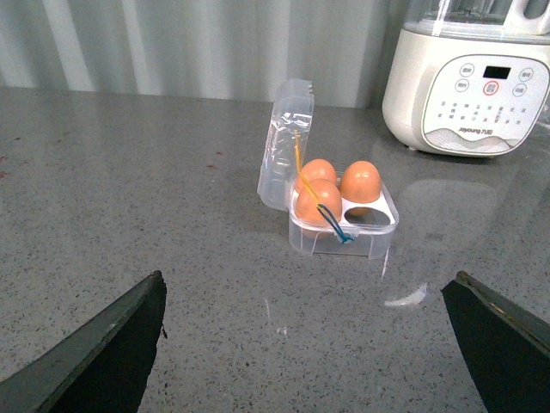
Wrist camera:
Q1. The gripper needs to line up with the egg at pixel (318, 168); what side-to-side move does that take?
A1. Right by 35 mm

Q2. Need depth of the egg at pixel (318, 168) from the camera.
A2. 339 mm

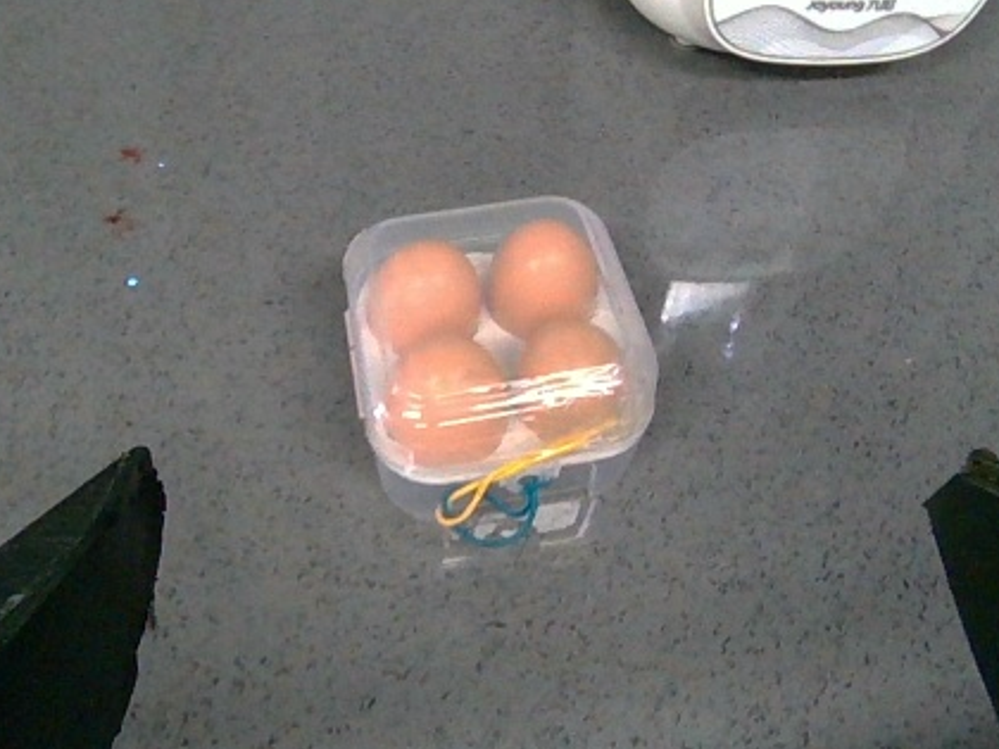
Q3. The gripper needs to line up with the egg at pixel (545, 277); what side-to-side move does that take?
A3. Right by 21 mm

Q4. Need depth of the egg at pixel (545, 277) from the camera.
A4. 341 mm

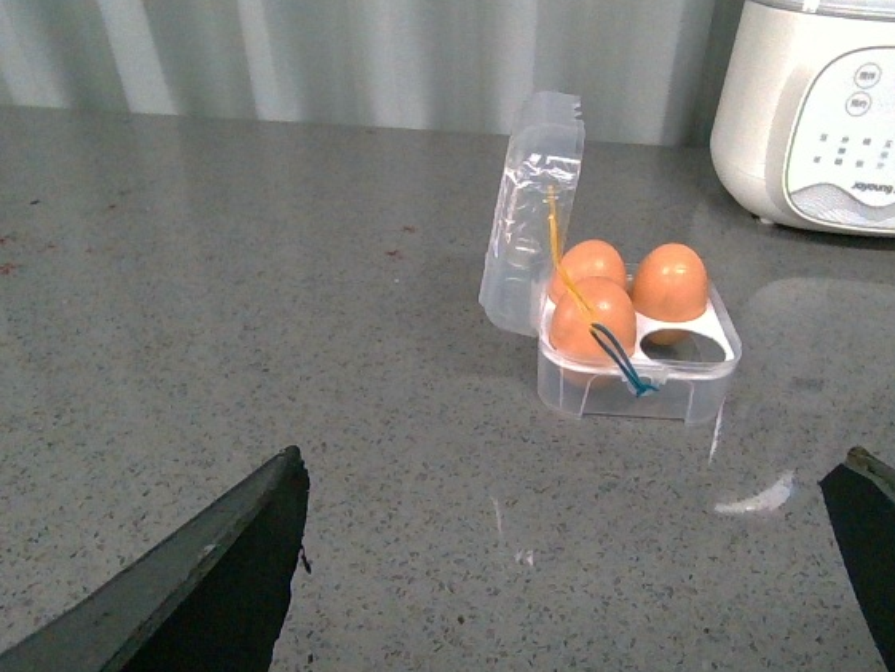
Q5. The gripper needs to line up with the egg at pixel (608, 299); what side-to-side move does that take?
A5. Right by 39 mm

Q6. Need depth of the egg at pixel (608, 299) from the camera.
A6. 307 mm

